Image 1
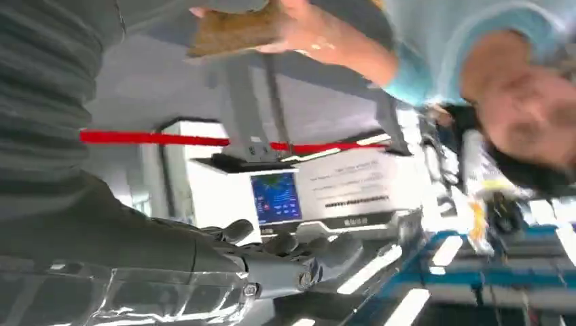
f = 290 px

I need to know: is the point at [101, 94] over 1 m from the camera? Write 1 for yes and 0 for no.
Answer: 1
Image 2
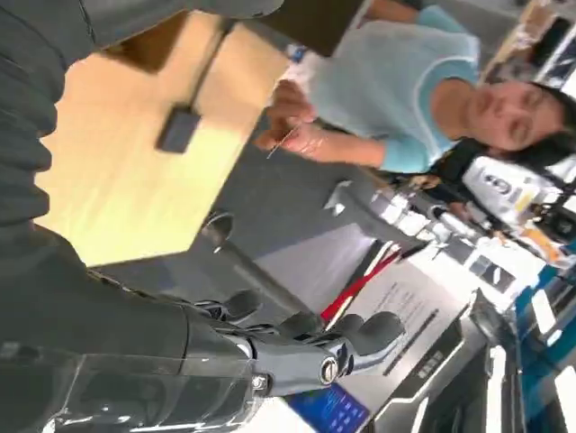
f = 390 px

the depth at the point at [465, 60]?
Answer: Roughly 0.89 m.
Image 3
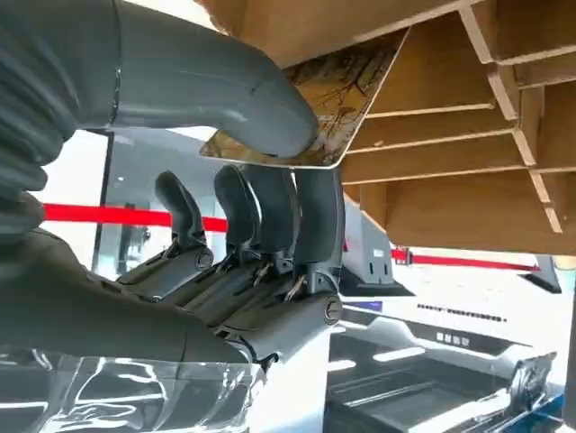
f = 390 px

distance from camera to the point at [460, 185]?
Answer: I'd estimate 0.21 m.
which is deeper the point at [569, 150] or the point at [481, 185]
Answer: That's the point at [481, 185].
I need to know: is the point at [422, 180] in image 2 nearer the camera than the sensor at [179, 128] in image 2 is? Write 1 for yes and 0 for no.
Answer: 0
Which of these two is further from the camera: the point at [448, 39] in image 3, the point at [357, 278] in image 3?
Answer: Probably the point at [357, 278] in image 3.
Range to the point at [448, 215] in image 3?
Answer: That's 0.22 m.
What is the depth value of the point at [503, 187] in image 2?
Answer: I'd estimate 1.80 m.
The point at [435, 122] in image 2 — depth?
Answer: The depth is 0.94 m.
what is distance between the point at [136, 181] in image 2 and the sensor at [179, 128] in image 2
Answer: My estimate is 0.10 m.
